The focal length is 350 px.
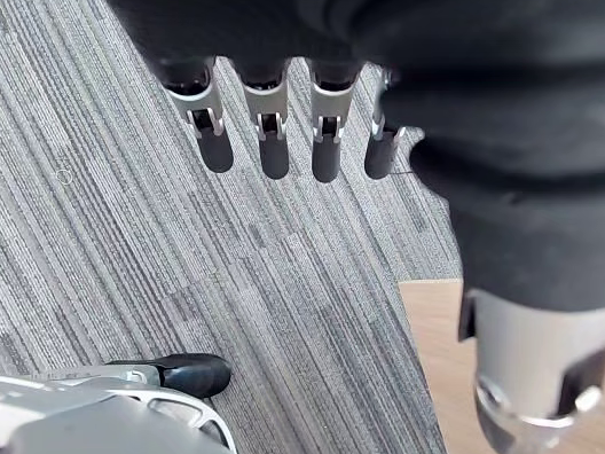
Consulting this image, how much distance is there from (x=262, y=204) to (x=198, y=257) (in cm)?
15.1

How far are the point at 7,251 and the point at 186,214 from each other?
250mm

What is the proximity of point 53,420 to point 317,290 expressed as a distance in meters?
0.548

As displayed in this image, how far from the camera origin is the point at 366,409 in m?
0.658

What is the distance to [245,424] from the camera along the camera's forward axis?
0.581 metres

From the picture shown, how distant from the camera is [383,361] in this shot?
68.6 centimetres

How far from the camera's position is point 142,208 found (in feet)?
1.922

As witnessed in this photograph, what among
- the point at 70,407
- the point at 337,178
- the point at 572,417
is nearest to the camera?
the point at 572,417

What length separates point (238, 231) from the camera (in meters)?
0.634

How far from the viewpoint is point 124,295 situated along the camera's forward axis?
55.4 cm

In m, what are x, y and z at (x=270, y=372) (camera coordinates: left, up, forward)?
(0.055, -0.258, 0.610)

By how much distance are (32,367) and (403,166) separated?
0.756 meters

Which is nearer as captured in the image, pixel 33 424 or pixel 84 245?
pixel 33 424

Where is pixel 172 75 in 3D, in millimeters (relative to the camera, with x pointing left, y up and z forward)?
(37, 43, 102)

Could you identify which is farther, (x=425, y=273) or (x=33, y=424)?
(x=425, y=273)

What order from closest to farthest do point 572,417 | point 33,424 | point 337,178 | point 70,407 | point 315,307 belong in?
point 572,417 < point 33,424 < point 70,407 < point 315,307 < point 337,178

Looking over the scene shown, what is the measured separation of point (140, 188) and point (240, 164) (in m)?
0.175

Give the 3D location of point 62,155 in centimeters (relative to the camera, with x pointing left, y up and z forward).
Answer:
(37.5, 11.1, 56.1)

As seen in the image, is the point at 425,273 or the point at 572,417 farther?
the point at 425,273

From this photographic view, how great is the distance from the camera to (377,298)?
0.706 m

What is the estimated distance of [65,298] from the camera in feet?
1.728

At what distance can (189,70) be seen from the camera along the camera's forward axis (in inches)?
3.99

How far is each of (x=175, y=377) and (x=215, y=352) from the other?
85 mm
